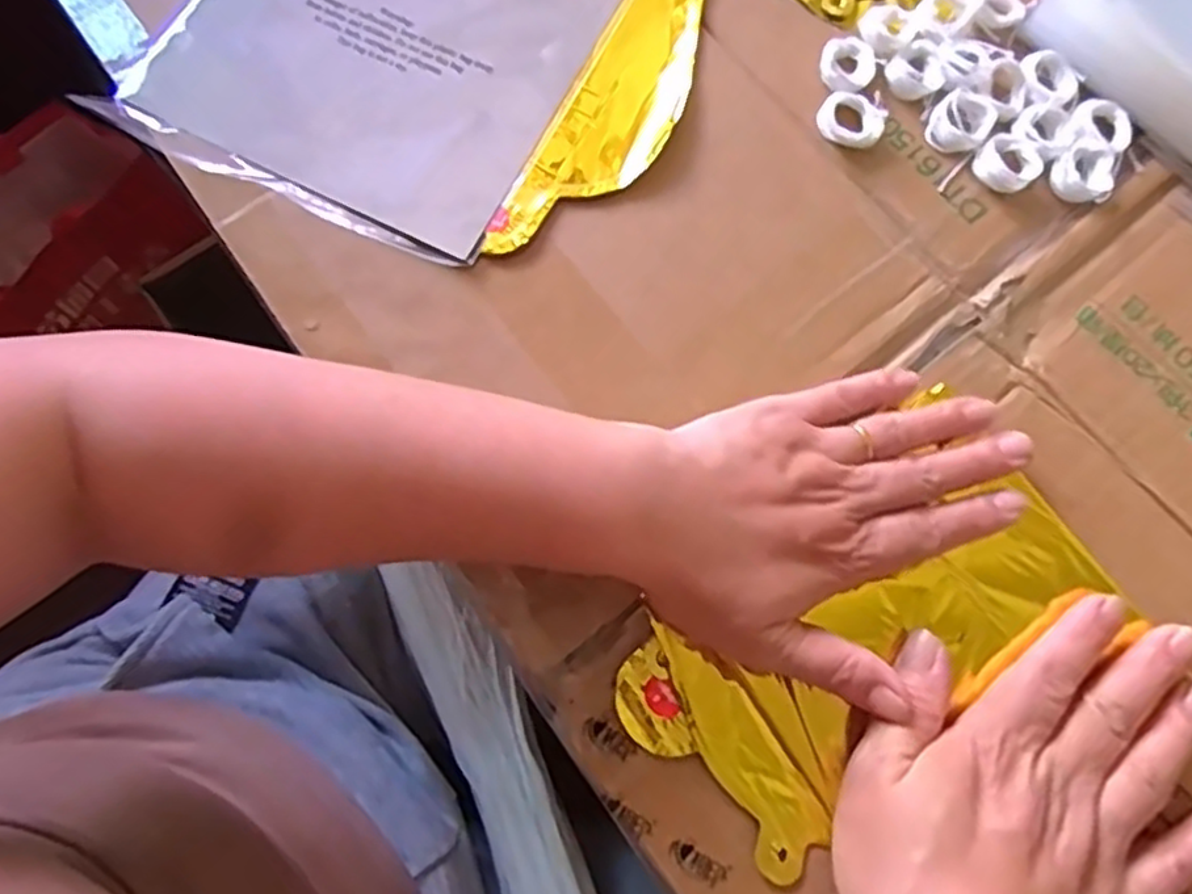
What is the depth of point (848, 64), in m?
0.40
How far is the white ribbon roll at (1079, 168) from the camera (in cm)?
38.7
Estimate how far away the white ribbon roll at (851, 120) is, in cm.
39.2
